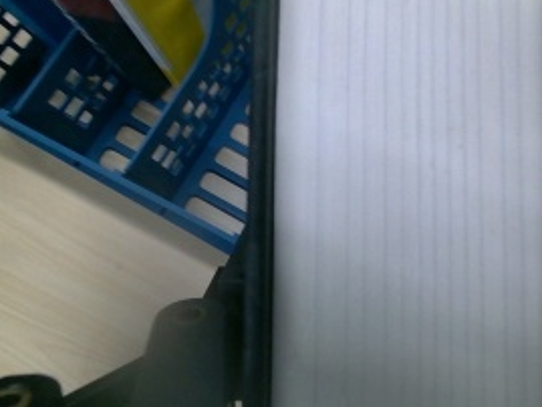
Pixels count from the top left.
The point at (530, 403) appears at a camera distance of 5.4 cm.
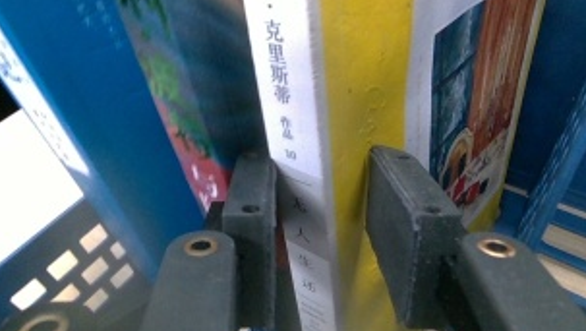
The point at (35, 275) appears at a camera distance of 18.1 cm.
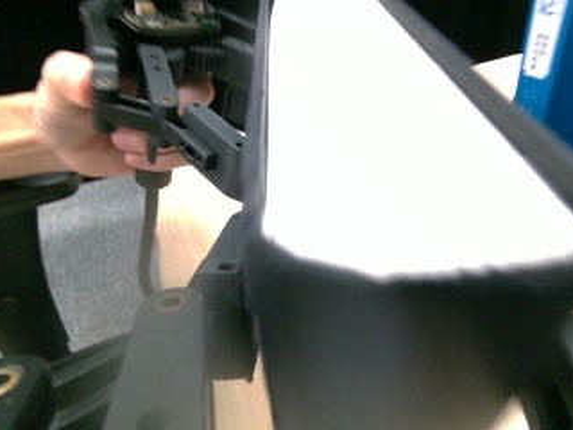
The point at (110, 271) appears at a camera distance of 135.8 cm.
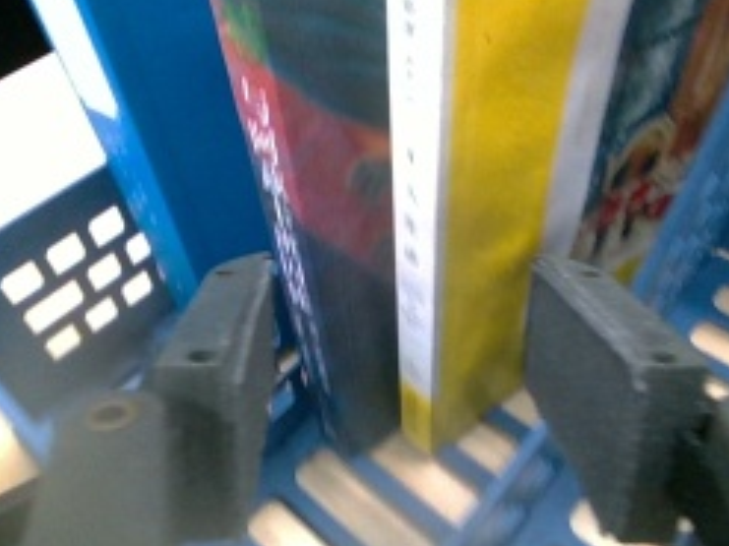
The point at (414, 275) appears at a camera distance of 16.5 cm.
